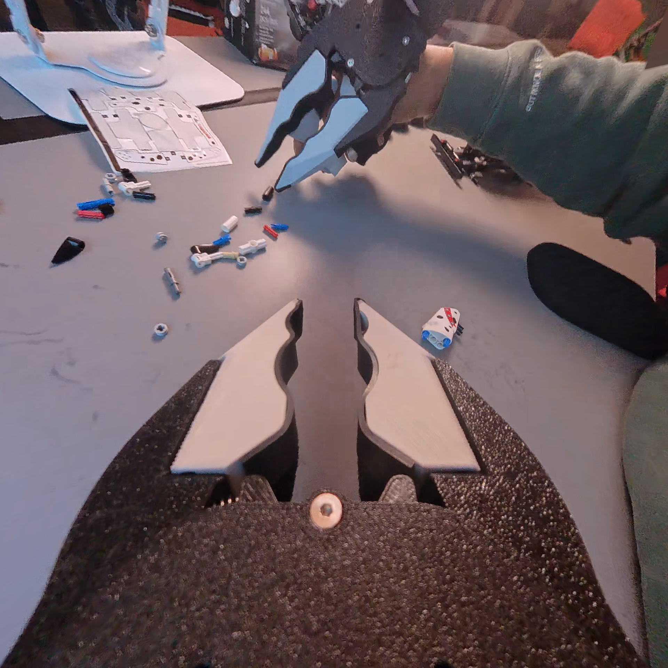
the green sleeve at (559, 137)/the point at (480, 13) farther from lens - the point at (480, 13)
